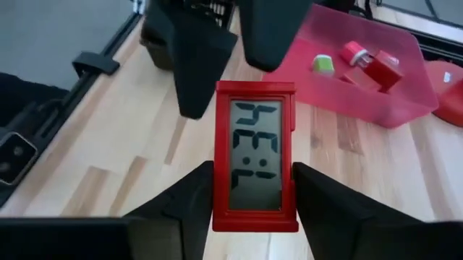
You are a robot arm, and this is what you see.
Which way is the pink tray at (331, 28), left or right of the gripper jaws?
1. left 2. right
2
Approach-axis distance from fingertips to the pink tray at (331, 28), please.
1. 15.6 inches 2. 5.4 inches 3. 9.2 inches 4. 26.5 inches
1
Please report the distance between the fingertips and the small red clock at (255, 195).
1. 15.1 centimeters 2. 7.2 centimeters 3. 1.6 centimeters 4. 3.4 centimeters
3
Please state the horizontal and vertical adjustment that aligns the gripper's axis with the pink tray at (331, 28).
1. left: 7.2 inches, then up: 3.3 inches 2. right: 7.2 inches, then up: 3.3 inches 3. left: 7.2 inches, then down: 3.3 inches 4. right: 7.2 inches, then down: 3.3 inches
2
